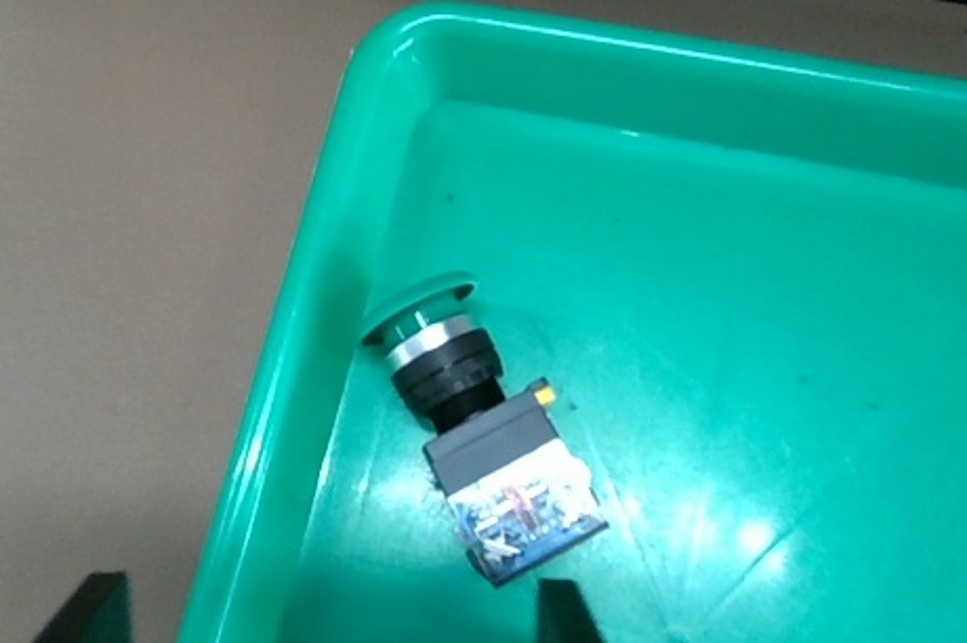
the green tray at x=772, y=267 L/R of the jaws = right
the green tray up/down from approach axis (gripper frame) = up 6.4 centimetres
